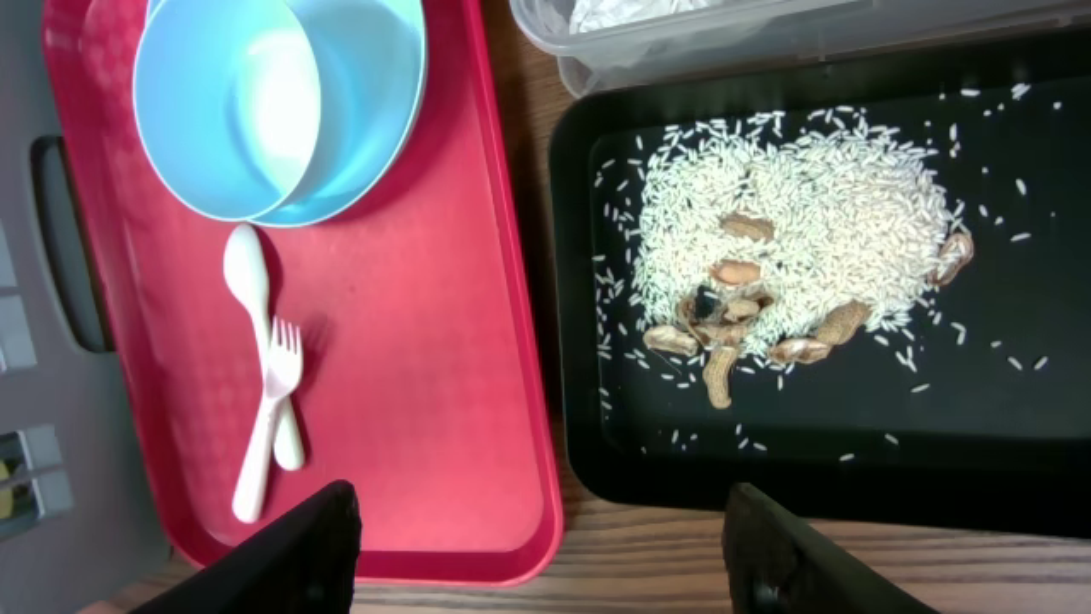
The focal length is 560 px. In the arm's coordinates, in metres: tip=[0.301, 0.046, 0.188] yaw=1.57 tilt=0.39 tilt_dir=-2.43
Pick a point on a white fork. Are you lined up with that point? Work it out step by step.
White fork: at (285, 343)
Where the gripper would land: (642, 325)
Error right in the picture ≈ -0.214 m
Error up in the picture ≈ -0.021 m
Picture right, in the arm's axes = (cos(yaw), sin(yaw)) = (cos(1.57), sin(1.57)) = (0.001, 1.000)
Picture up, in the arm's axes = (-sin(yaw), cos(yaw)) = (-1.000, 0.001)
Move = error right × picture right + error up × picture up = -0.214 × (0.001, 1.000) + (-0.021) × (-1.000, 0.001) = (0.021, -0.214) m
Target = tip + move = (0.301, 0.046) + (0.021, -0.214) = (0.322, -0.168) m
Length of the move = √(0.021² + (-0.214)²) = 0.215 m
Lined up (within 0.02 m)? 0.215 ≥ 0.02, so no
